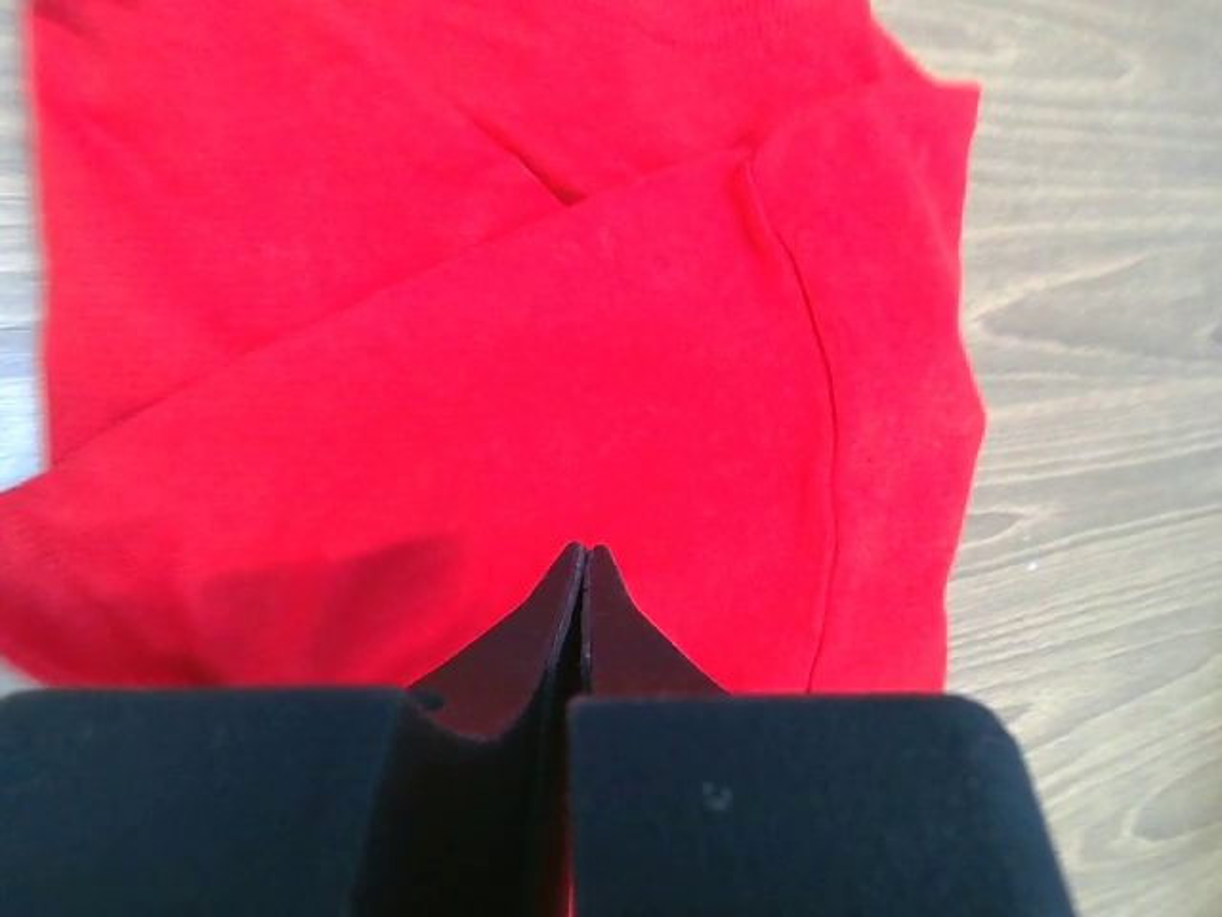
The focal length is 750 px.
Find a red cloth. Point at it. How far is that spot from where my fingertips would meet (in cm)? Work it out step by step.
Where the fingertips would meet: pixel (583, 562), depth ≈ 14.9 cm
Red cloth: pixel (440, 291), depth ≈ 18.5 cm
Forward = object depth - fingertip depth = 18.5 - 14.9 = 3.6 cm
Right of the fingertips ≈ -3.7 cm
Down from the fingertips ≈ -6.2 cm
Total distance = √(forward² + right² + down²) = √(3.6² + (-3.7)² + (-6.2)²) = 8.1 cm
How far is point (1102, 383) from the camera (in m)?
0.289
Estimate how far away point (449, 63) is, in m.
0.185
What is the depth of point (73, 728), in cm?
3.2
